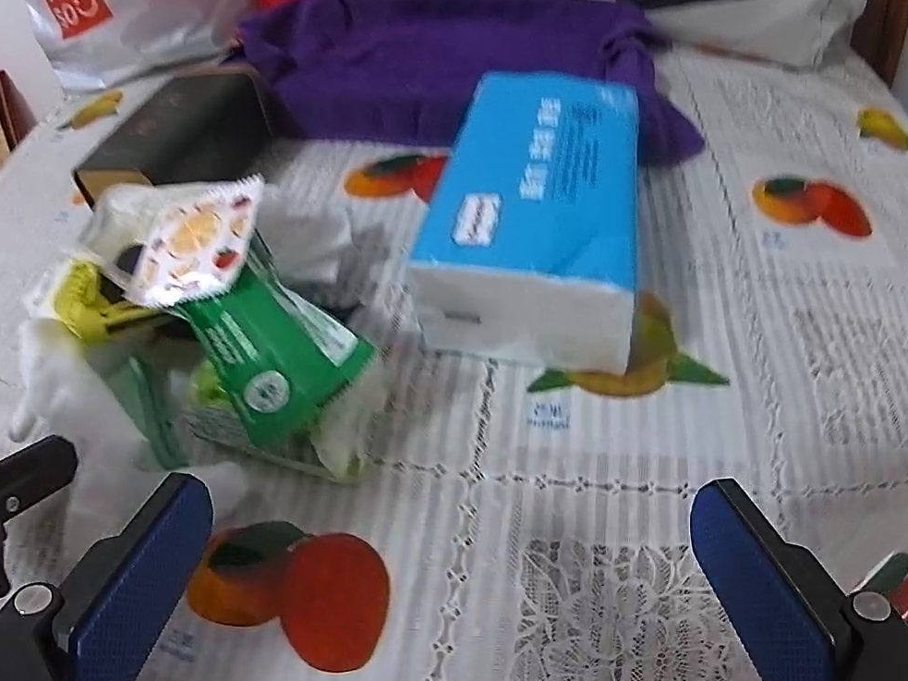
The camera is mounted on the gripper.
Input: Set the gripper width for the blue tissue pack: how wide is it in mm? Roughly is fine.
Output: 82 mm.
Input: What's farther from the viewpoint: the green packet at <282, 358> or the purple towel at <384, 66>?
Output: The purple towel.
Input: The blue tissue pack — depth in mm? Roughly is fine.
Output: 205 mm.
